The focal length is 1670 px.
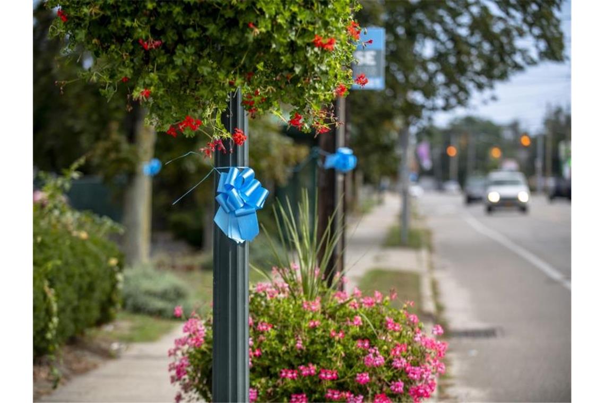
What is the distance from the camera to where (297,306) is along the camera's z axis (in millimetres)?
9741

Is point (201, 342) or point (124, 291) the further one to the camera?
point (124, 291)

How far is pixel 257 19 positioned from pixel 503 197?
69014 mm

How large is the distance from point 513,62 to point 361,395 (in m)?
25.1

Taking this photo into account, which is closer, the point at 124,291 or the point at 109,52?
the point at 109,52

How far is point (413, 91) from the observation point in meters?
34.9

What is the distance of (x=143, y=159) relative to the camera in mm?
25009

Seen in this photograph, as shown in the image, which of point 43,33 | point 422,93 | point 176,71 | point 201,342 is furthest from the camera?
point 422,93

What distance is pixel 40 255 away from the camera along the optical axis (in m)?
13.7

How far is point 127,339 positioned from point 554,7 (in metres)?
6.60

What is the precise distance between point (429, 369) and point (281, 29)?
356 centimetres

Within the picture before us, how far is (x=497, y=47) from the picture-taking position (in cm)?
3258

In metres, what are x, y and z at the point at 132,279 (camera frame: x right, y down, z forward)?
(-2.28, 1.05, 22.46)

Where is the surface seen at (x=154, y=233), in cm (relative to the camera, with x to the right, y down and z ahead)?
(-418, 89, 4701)

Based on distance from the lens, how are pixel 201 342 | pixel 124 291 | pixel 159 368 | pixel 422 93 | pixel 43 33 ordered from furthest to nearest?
pixel 422 93 > pixel 43 33 > pixel 124 291 > pixel 159 368 > pixel 201 342

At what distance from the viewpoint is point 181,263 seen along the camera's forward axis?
31.6m

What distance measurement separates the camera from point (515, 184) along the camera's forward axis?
249ft

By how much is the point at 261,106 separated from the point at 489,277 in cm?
2348

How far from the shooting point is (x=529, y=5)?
893 inches

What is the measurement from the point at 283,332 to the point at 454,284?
19301mm

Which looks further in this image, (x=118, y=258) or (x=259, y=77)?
(x=118, y=258)

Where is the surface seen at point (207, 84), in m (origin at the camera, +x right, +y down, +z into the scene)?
(-0.37, -0.46, 6.50)

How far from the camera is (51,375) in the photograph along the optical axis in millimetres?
14032
